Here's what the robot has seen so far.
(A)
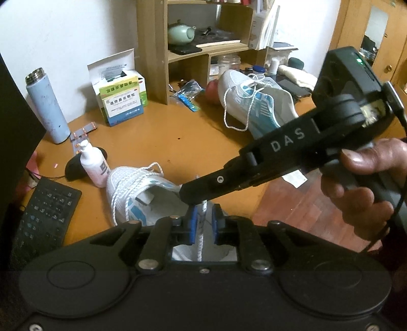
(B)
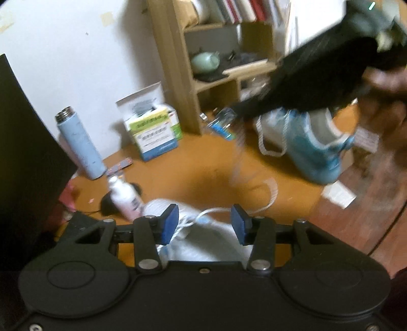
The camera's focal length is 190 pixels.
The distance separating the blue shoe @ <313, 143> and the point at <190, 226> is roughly 254 millimetres.
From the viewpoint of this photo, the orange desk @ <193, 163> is 457 millimetres away.
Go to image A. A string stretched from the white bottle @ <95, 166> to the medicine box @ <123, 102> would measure 205 millimetres.
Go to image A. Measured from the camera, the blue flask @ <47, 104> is 320 millimetres away.
